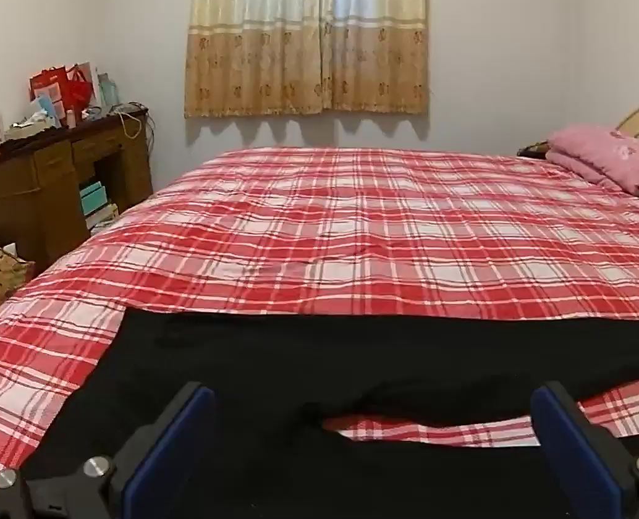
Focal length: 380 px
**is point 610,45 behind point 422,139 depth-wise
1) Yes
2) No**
2) No

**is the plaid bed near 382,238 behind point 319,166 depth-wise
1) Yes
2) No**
2) No

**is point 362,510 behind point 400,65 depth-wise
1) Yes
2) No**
2) No

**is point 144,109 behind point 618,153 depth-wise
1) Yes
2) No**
1) Yes

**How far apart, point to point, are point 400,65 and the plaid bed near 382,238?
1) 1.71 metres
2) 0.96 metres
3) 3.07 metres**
1) 1.71 metres

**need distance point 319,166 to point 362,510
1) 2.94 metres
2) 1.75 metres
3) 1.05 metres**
3) 1.05 metres

